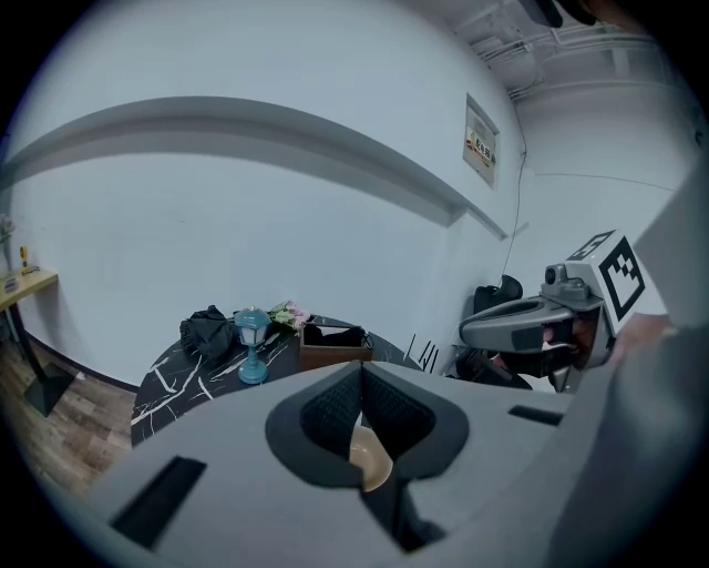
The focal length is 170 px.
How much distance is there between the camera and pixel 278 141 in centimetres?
50.1

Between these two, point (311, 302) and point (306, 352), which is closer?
point (306, 352)

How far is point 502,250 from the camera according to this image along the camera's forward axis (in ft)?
3.793

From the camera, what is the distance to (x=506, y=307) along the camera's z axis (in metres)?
0.148

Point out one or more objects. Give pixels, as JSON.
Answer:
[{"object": "bowl", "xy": [371, 460]}]

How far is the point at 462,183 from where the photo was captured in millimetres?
730

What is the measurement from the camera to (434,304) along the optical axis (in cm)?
103.5

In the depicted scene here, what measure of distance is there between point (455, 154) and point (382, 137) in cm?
45.9

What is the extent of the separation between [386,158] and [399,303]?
2.489 ft

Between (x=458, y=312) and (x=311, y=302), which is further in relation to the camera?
(x=458, y=312)

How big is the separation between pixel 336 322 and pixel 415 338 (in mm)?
648

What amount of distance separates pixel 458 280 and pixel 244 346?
47.41 inches

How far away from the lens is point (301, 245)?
2.163 feet

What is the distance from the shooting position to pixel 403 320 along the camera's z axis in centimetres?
102.0

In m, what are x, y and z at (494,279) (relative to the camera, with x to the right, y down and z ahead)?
(1.197, -0.019, 1.208)

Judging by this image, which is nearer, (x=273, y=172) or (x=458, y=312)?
(x=273, y=172)

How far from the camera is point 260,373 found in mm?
344

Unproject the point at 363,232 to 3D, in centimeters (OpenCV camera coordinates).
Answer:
(3.3, -22.7, 75.5)
